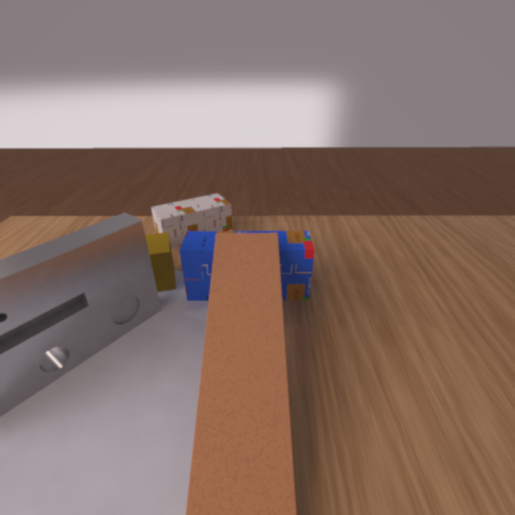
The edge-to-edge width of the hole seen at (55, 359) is 22 millimetres.
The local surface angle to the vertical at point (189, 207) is 89°.
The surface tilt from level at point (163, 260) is 90°.
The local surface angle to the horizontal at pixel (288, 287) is 90°.
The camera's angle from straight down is 57°.
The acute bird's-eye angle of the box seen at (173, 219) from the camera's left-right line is 30°.
